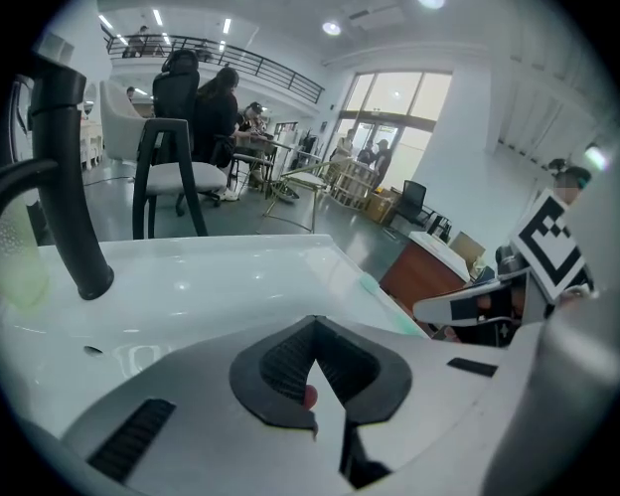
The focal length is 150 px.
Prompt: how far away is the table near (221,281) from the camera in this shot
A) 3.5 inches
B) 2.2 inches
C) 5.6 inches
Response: C

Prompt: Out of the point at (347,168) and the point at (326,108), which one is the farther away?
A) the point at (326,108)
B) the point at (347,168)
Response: A

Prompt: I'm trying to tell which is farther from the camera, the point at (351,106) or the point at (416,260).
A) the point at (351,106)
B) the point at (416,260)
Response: A

